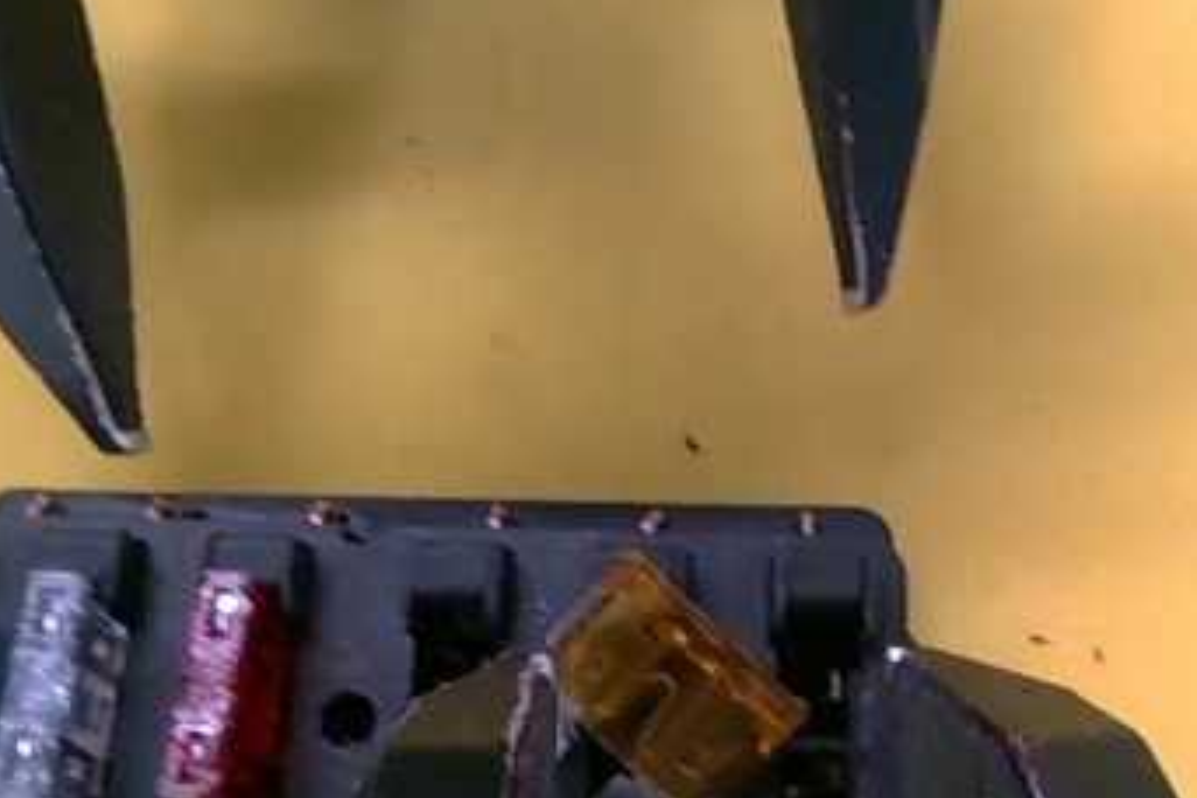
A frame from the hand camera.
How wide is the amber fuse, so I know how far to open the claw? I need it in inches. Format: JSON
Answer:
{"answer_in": 0.5}
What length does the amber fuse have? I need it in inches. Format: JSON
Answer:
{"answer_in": 0.8}
